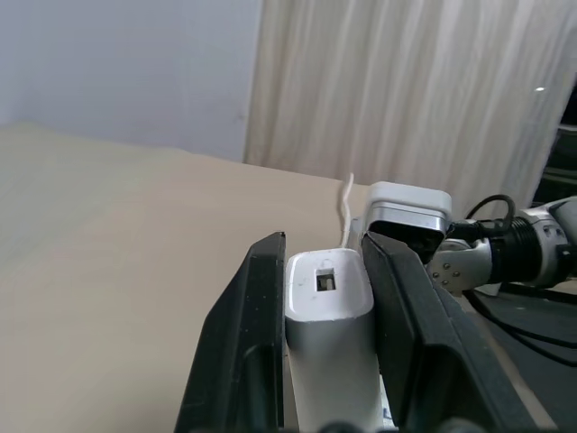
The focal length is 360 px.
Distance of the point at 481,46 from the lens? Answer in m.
1.35 m

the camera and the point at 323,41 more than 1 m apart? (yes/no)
yes

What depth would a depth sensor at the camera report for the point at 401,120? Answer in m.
1.50 m

